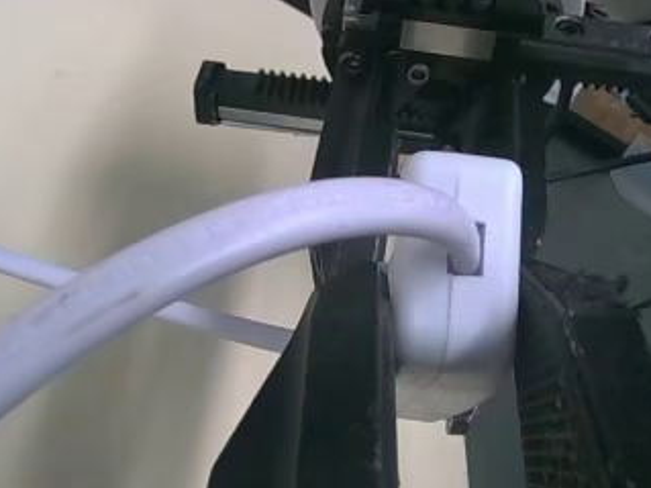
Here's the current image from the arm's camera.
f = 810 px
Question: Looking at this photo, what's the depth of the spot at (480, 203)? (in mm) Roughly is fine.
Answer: 94 millimetres

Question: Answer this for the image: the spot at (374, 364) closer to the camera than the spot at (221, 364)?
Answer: Yes

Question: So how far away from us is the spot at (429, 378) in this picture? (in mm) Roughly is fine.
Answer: 90 millimetres

